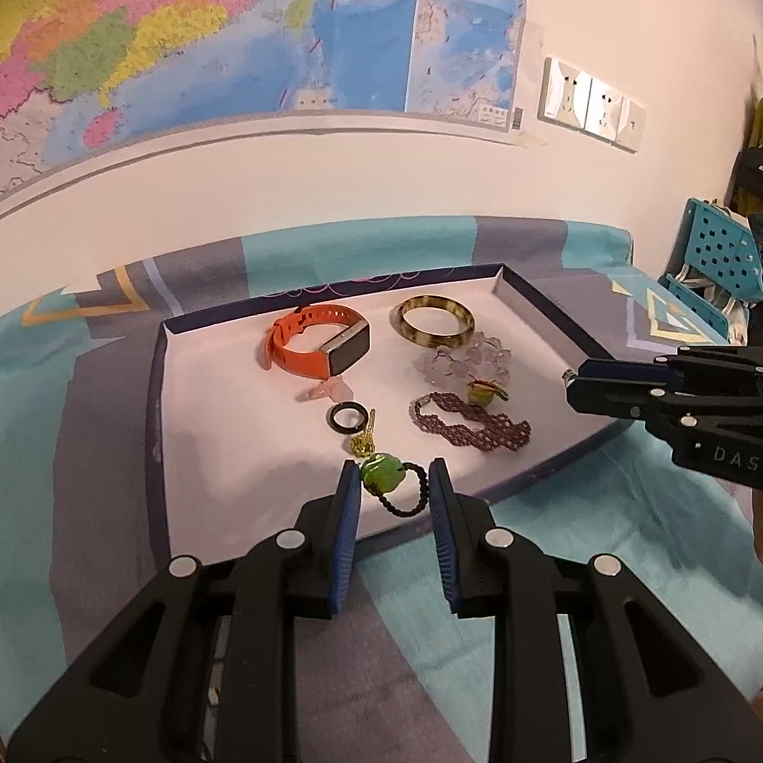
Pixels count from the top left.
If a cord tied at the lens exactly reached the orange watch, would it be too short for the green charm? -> no
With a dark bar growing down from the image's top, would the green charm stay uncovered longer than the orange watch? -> yes
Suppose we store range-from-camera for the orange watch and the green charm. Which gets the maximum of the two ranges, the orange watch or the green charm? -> the orange watch
